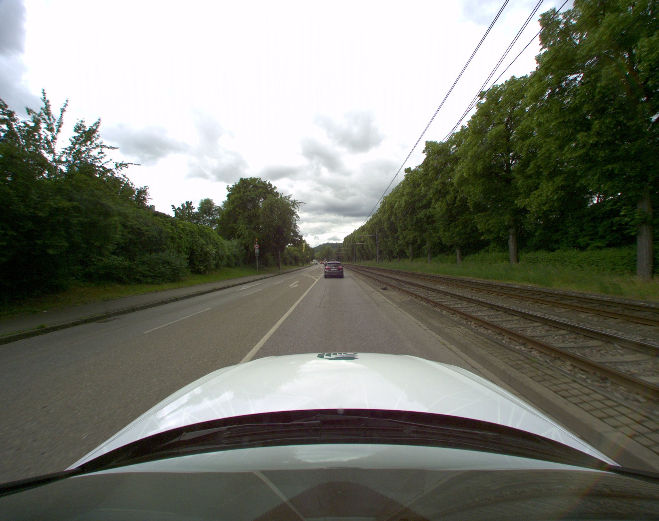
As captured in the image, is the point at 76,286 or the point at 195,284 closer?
the point at 76,286

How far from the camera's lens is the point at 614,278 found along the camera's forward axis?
10001 millimetres

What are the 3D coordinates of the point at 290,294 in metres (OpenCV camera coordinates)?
(-2.01, 1.62, 11.49)

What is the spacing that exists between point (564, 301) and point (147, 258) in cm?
1975

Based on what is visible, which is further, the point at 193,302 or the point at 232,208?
the point at 232,208

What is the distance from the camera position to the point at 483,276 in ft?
52.8

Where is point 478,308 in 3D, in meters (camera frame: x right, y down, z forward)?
(4.62, 1.56, 7.88)

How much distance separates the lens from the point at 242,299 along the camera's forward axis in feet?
34.7

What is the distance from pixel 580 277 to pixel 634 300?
3.57 meters

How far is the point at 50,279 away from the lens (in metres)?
10.5

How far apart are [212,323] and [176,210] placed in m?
47.0

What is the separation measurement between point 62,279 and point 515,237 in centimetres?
2653

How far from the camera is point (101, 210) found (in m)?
9.06

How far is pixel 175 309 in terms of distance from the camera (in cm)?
897

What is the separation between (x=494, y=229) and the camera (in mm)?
19729

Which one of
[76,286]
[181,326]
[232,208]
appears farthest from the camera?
[232,208]

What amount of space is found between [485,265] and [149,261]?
74.3 feet

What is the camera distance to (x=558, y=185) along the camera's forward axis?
14085mm

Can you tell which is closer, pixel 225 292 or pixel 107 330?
pixel 107 330

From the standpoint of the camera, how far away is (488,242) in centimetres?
2653

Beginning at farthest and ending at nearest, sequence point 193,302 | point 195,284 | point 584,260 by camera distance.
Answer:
point 195,284
point 584,260
point 193,302

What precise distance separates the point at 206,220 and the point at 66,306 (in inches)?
1767

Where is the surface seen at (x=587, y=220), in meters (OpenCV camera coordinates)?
(14.55, -2.15, 14.13)
